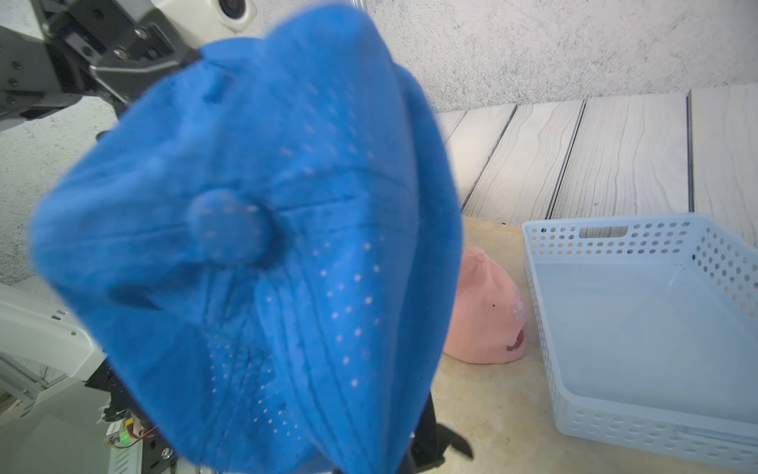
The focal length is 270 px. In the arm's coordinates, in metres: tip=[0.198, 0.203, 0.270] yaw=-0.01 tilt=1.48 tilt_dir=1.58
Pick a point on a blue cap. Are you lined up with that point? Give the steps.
Blue cap: pixel (246, 239)
Where the gripper would land if lowered straight down: (375, 404)
Gap right in the image ≈ -0.010 m
Gap up in the image ≈ -0.008 m, ignoring height (the point only appears above the landing spot because of the viewpoint)
Image right, in the arm's axes = (cos(yaw), sin(yaw)) = (cos(-0.01), sin(-0.01)) = (1.000, -0.010)
Image up, in the arm's axes = (-sin(yaw), cos(yaw)) = (0.010, 1.000)
Move = gap right * image right + gap up * image up = -0.010 * (1.000, -0.010) + (-0.008) * (0.010, 1.000) = (-0.010, -0.008) m
Target = tip + move = (0.198, 0.203) + (-0.010, -0.008) = (0.188, 0.195) m
Length of the move = sqrt((-0.010)^2 + (-0.008)^2) = 0.013 m
Lined up (within 0.02 m)? 0.013 < 0.02, so yes
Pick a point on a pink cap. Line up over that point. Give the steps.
Pink cap: pixel (490, 316)
Where the gripper would land if lowered straight down: (375, 404)
Gap right in the image ≈ 0.113 m
Gap up in the image ≈ 0.209 m
Image right, in the arm's axes = (cos(yaw), sin(yaw)) = (cos(-0.01), sin(-0.01)) = (1.000, -0.010)
Image up, in the arm's axes = (-sin(yaw), cos(yaw)) = (0.010, 1.000)
Move = gap right * image right + gap up * image up = 0.113 * (1.000, -0.010) + 0.209 * (0.010, 1.000) = (0.115, 0.208) m
Target = tip + move = (0.198, 0.203) + (0.115, 0.208) = (0.313, 0.411) m
Length of the move = sqrt(0.115^2 + 0.208^2) = 0.238 m
Lined up before the move (within 0.02 m)? 0.238 >= 0.02, so no
